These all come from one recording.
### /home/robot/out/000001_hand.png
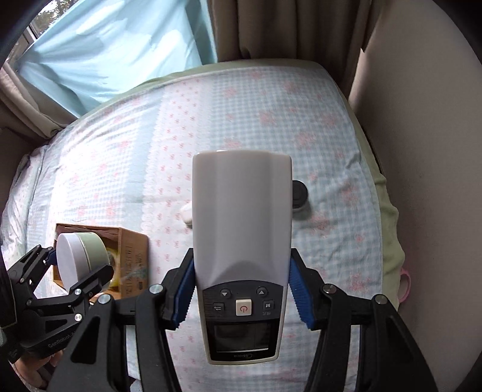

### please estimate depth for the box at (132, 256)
31.6 centimeters

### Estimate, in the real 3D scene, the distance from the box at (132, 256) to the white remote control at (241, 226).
32.4 centimeters

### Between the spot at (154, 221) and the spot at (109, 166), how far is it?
27.0 centimeters

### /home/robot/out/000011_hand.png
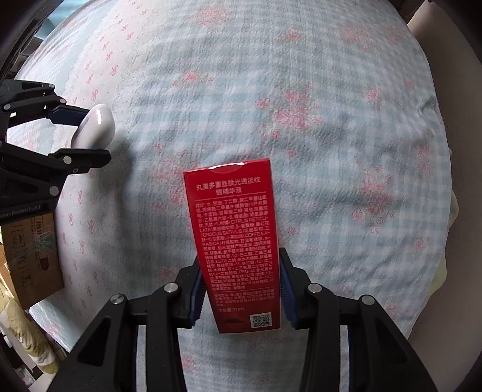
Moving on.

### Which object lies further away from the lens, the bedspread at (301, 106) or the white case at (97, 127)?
the bedspread

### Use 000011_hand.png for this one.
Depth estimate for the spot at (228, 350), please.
14.5 centimeters

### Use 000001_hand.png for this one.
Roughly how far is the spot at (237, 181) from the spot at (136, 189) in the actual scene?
42.4 centimeters

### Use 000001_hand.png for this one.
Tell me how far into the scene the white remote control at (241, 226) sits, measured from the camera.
9.8 centimeters

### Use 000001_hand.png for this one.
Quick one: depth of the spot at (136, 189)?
42.4 centimeters

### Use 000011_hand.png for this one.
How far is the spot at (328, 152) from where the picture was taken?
13.2 centimeters

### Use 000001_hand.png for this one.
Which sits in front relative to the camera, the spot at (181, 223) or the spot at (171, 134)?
the spot at (181, 223)

